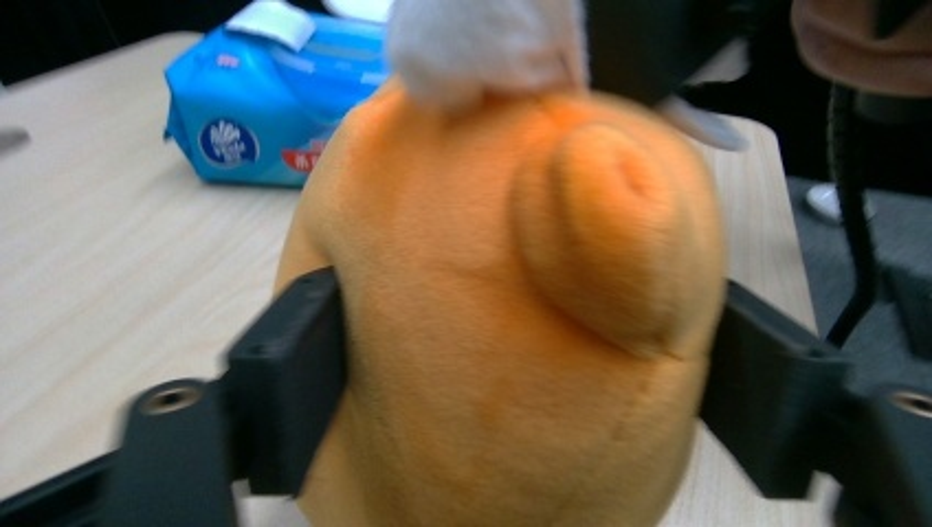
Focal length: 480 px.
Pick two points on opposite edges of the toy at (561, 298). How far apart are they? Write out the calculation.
Physical size ≈ 6.2 cm
Opposite edges: (344, 298), (722, 298)
Size in pixels = 722 − 344 = 378 px
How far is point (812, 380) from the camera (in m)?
0.066
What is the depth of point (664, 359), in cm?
6.9
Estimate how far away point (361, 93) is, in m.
0.254
